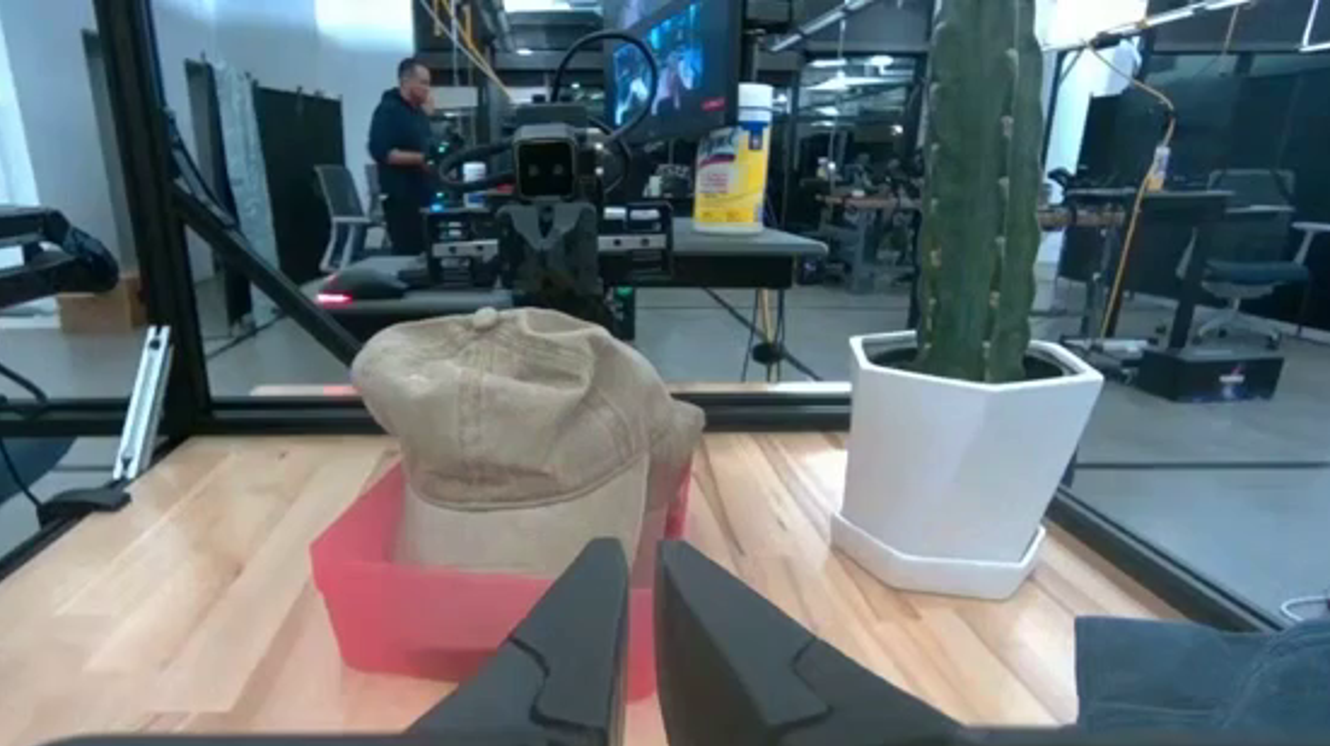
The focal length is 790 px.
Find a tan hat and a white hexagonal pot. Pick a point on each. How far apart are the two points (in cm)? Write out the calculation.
Tan hat: pixel (544, 430), depth ≈ 42.0 cm
White hexagonal pot: pixel (964, 445), depth ≈ 44.0 cm
Difference in the image plane ≈ 23.6 cm
Depth difference = 44.0 − 42.0 = 2.0 cm
Distance = √(difference in the image plane² + depth difference²) = √(23.6² + 2.0²) = 23.7 cm
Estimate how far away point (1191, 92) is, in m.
4.533
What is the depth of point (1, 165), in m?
4.619
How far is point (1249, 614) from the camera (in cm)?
42.6
